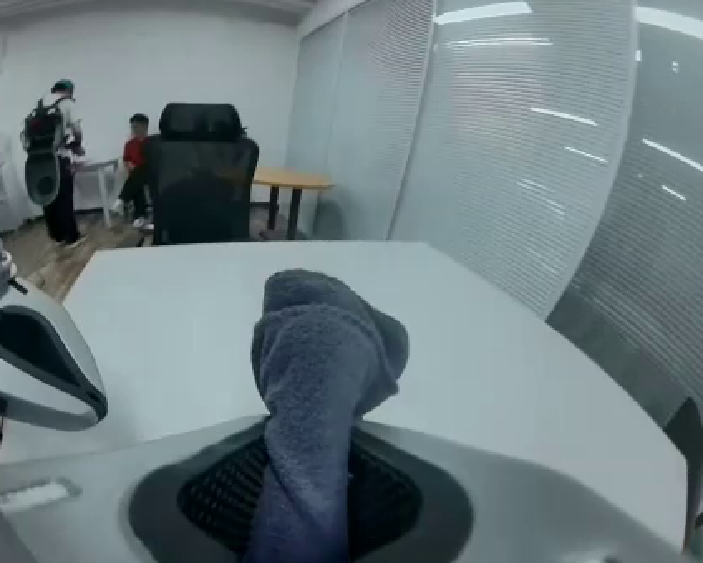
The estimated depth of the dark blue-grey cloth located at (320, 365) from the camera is 0.091 m.
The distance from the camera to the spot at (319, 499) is 0.062 m.
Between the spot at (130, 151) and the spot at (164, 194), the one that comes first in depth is the spot at (164, 194).
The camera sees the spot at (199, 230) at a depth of 1.029 m.
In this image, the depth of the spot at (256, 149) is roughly 1.065 m.
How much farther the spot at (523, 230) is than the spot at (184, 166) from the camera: 0.208 m.
